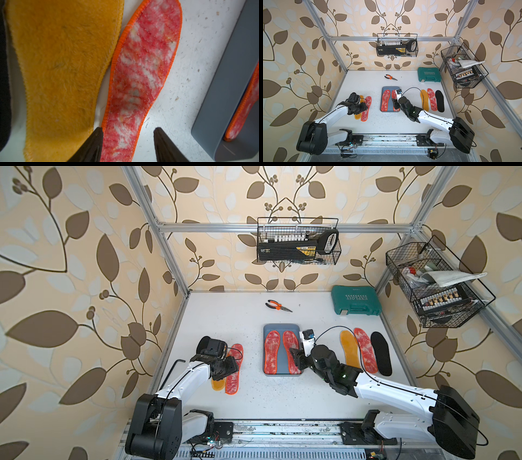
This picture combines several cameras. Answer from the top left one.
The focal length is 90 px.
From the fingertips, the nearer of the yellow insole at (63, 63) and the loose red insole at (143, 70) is the loose red insole.
